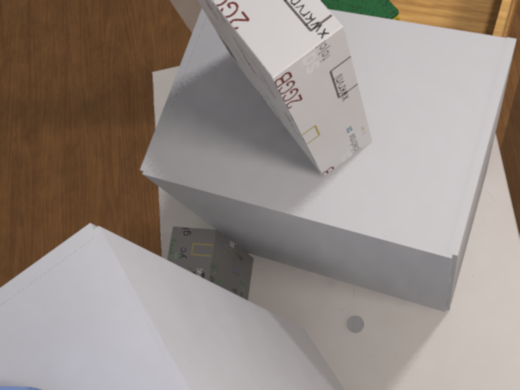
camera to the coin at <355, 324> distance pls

950 mm

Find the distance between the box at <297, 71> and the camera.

432 mm

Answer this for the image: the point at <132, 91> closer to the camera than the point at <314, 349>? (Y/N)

N

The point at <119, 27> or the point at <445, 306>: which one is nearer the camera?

the point at <445, 306>

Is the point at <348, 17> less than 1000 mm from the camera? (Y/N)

Y

